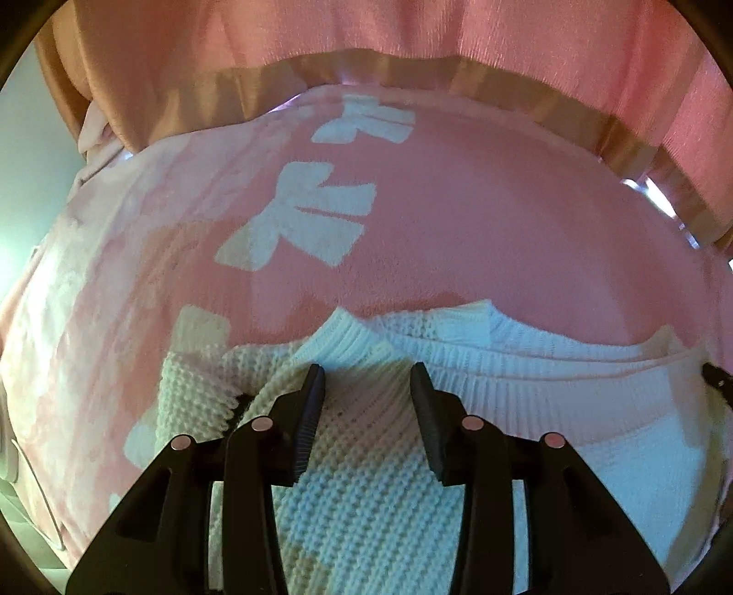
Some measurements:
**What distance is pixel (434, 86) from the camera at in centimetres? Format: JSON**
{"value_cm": 24.8}

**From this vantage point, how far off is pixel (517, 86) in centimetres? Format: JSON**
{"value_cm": 21.3}

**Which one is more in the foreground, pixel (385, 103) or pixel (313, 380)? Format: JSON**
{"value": "pixel (313, 380)"}

